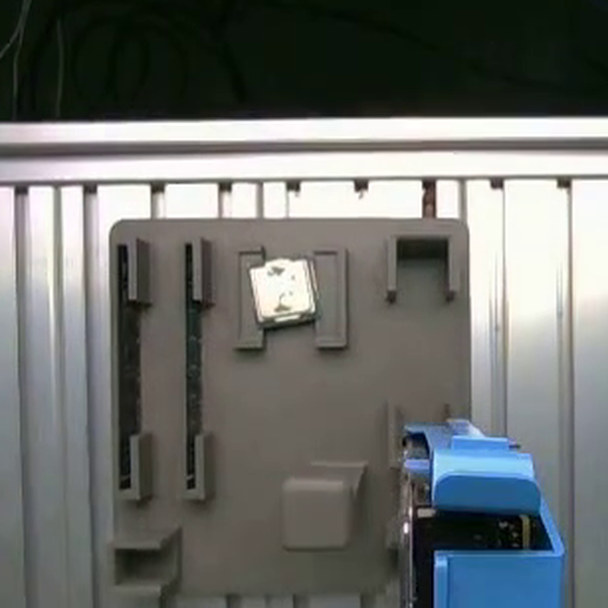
The distance from the camera to the grey plastic parts tray is eighteen inches.
Side to side, the width of the grey plastic parts tray is about eight inches.
